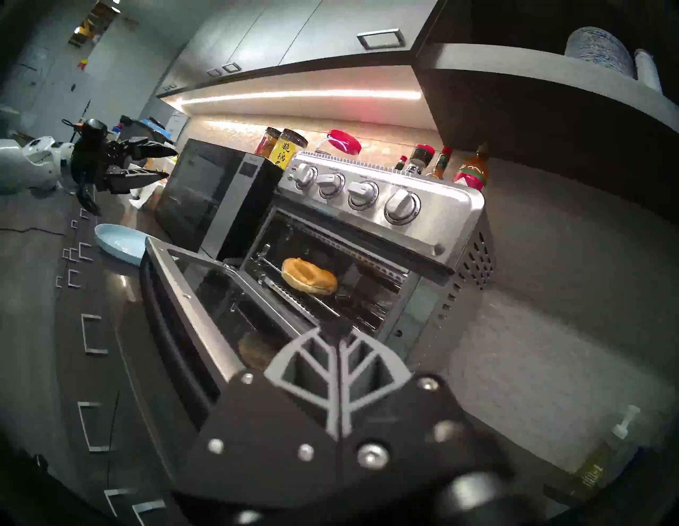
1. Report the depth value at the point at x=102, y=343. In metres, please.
0.35 m
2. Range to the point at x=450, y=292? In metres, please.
0.32 m
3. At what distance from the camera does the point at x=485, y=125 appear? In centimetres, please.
55 cm
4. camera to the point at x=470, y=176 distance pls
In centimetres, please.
49 cm
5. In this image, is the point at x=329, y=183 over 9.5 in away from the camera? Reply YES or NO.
YES
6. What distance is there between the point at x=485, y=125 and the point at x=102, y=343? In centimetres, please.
87 cm
